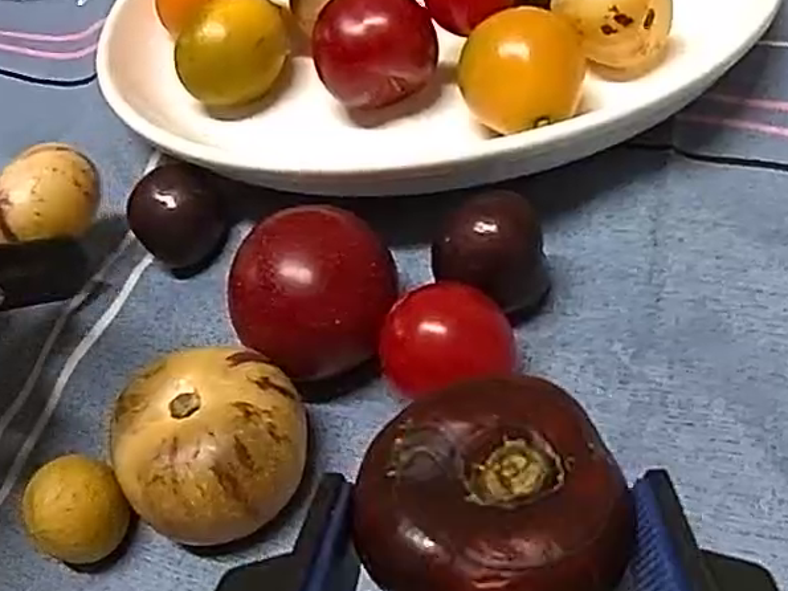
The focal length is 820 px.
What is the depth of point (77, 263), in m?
0.212
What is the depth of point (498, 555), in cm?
10.5
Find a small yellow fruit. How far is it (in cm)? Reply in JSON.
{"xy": [73, 509], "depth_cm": 15.6}
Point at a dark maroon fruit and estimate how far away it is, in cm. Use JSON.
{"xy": [493, 509], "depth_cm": 10.9}
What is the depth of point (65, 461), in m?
0.163
